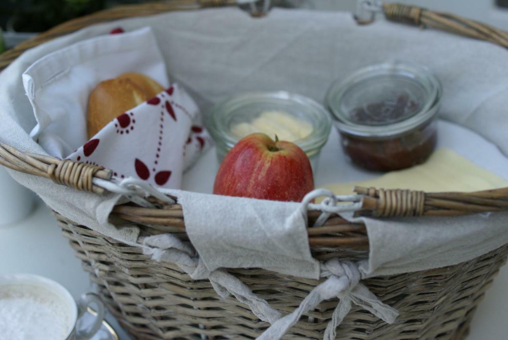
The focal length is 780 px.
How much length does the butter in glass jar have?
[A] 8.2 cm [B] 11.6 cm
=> B
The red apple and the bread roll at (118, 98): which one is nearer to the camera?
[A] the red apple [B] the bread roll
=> A
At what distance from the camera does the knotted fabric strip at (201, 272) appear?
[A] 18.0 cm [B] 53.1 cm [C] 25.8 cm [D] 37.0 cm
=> B
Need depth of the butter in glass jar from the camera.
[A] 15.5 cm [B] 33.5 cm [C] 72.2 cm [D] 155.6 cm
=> C
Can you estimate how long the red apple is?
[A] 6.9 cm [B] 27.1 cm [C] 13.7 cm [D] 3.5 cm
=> A
